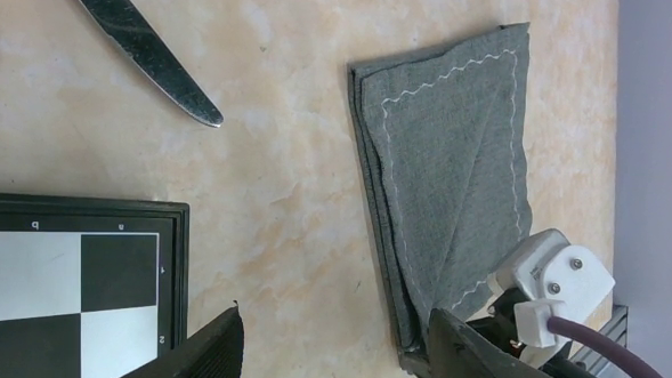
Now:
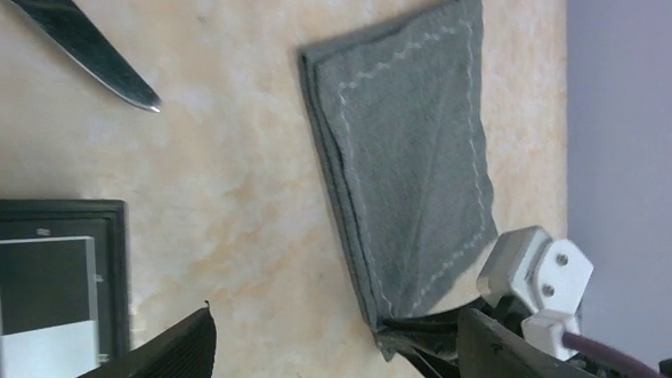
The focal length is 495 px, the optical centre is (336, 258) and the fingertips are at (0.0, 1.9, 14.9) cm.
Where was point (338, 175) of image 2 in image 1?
[377, 182]
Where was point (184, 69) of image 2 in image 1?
[244, 91]
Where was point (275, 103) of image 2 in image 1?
[323, 122]
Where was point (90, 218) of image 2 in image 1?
[159, 217]
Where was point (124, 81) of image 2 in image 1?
[193, 100]
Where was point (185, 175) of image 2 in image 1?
[240, 184]
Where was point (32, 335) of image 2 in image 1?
[107, 313]
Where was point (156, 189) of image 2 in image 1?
[215, 195]
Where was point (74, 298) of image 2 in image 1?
[143, 285]
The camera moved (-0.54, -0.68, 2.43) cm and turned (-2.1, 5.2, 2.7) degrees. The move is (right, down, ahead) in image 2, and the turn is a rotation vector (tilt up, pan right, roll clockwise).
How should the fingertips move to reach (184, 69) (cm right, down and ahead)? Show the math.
Same point in image 1: (244, 91)
Lens distortion: small
Without the rotation = (244, 91) rotated by (2.1, -5.2, -2.7) degrees = (186, 72)
Parallax in y = 72 − 69 = 3 px, too small to triangulate
Estimated depth ≈ 25.5 cm
Right of the camera = (x − centre x) × depth ÷ focal length = (184 − 336) × 25.5 ÷ 495 = -7.8 cm
Down from the camera = (y − centre y) × depth ÷ focal length = (69 − 258) × 25.5 ÷ 495 = -9.7 cm
From the fingertips = (right, down, depth) − fingertips = (-7.8, -9.7, 25.5) − (0.0, 1.9, 14.9) = (-7.8, -11.6, 10.6) cm
Is that point where the fingertips would close? no
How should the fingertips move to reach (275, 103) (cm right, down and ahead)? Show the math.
Same point in image 1: (323, 122)
Lens distortion: small
Without the rotation = (323, 122) rotated by (2.1, -5.2, -2.7) degrees = (270, 103)
Parallax in x = 270 − 275 = -5 px, too small to triangulate
Estimated depth ≈ 30.4 cm
Right of the camera = (x − centre x) × depth ÷ focal length = (275 − 336) × 30.4 ÷ 495 = -3.7 cm
Down from the camera = (y − centre y) × depth ÷ focal length = (103 − 258) × 30.4 ÷ 495 = -9.5 cm
From the fingertips = (right, down, depth) − fingertips = (-3.7, -9.5, 30.4) − (0.0, 1.9, 14.9) = (-3.7, -11.4, 15.5) cm
Is that point where the fingertips would close? no
